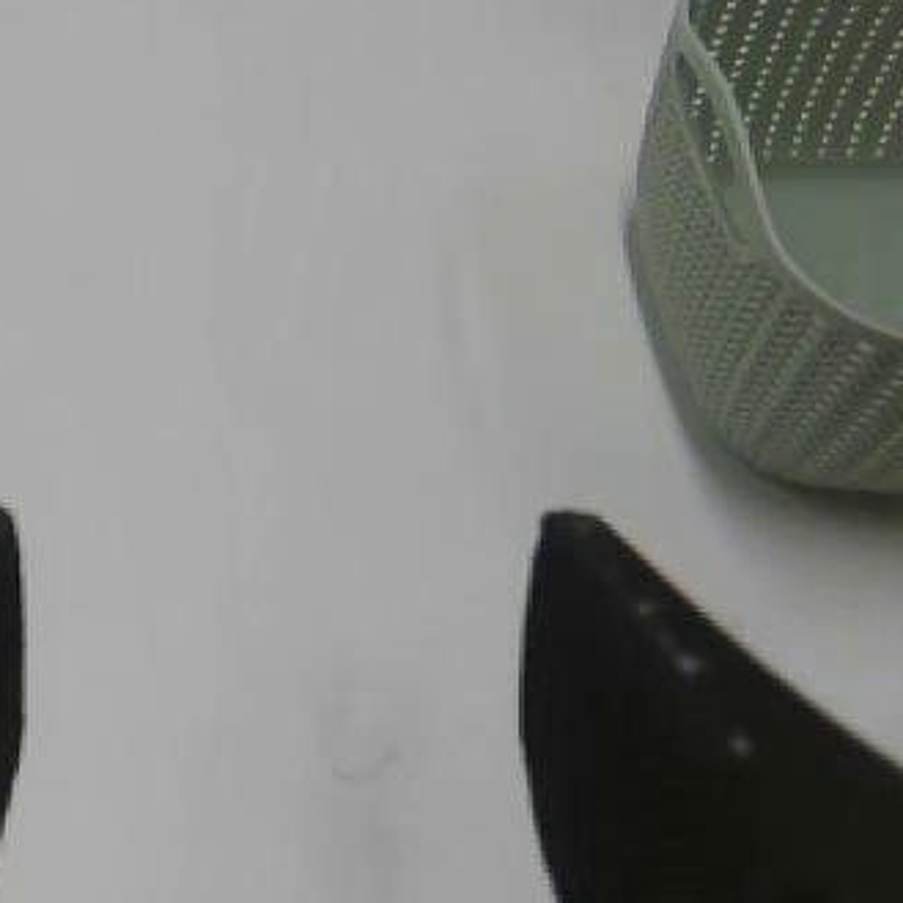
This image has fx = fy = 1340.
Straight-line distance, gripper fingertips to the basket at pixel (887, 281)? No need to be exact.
371 mm
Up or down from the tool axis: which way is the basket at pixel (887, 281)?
down
